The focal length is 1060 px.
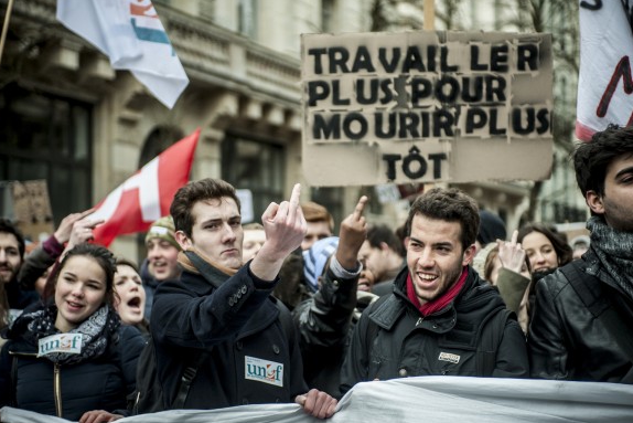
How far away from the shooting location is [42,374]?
14.0 feet

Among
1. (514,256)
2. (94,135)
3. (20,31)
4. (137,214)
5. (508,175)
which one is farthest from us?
(94,135)

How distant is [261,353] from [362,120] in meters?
2.11

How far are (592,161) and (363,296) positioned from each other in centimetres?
167

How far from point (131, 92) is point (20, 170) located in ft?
7.75

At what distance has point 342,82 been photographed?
223 inches

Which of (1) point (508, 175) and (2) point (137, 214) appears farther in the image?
(2) point (137, 214)

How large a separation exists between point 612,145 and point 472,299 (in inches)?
27.3

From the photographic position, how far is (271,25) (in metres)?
20.1

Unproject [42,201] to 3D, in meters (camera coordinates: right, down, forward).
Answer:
(-2.23, -0.08, 8.59)

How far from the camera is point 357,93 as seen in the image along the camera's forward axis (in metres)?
5.65

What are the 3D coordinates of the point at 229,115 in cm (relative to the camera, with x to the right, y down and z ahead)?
(-150, -166, 1828)

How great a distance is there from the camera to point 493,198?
31.7 m

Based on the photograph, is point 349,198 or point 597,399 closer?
point 597,399

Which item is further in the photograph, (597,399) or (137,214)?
(137,214)

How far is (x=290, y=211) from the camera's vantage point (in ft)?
11.0

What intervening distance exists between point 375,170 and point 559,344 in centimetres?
240

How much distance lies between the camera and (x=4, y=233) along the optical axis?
243 inches

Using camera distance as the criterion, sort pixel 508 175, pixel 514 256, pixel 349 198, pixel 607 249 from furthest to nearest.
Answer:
1. pixel 349 198
2. pixel 508 175
3. pixel 514 256
4. pixel 607 249

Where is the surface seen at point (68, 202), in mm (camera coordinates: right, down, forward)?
(-3573, -127, 15231)

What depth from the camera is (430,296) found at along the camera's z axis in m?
3.57

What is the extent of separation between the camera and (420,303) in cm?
362

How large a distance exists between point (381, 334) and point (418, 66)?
2321mm
